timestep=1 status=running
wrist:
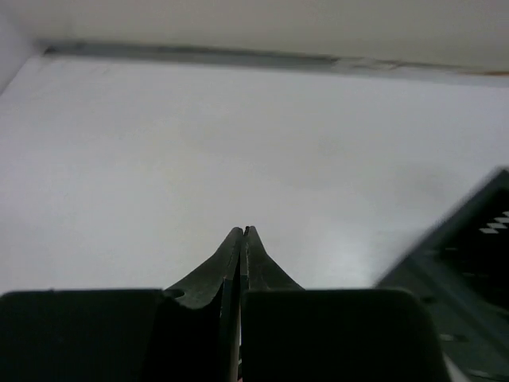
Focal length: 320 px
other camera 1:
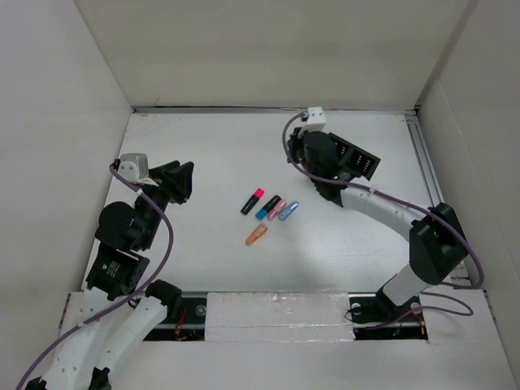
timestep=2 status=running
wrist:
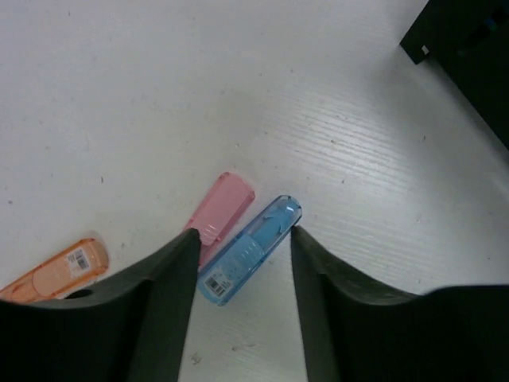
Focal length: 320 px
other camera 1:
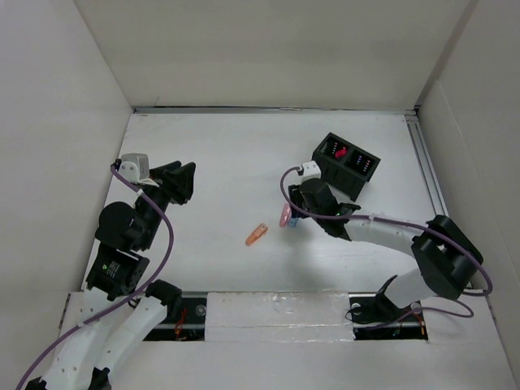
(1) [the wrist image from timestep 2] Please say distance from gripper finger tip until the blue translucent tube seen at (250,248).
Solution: 0.049 meters
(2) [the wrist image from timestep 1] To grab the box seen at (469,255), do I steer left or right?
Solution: right
